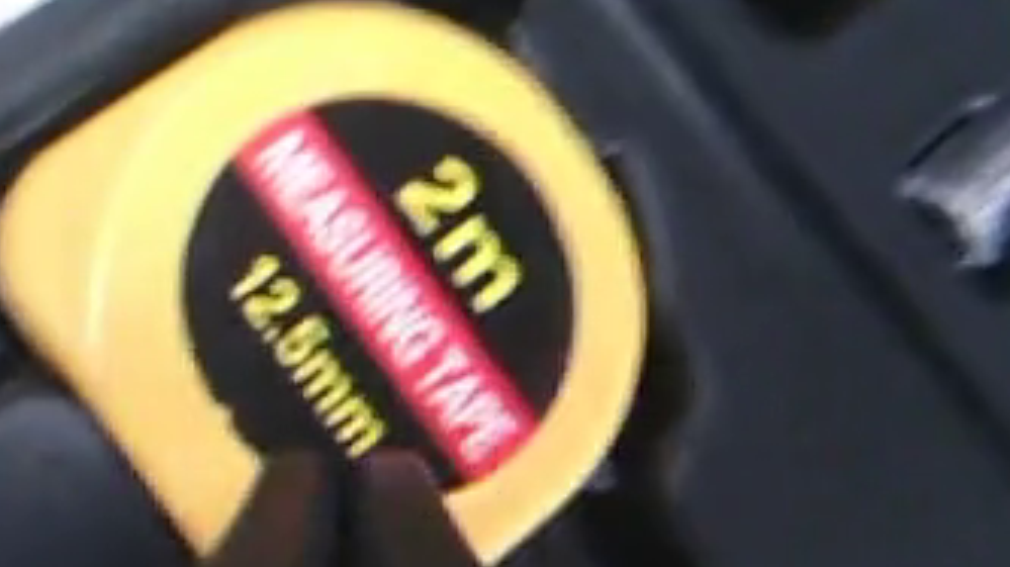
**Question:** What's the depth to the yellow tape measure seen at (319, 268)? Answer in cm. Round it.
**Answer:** Approximately 14cm.

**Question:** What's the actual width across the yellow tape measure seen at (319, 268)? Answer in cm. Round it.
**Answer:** Approximately 5cm.

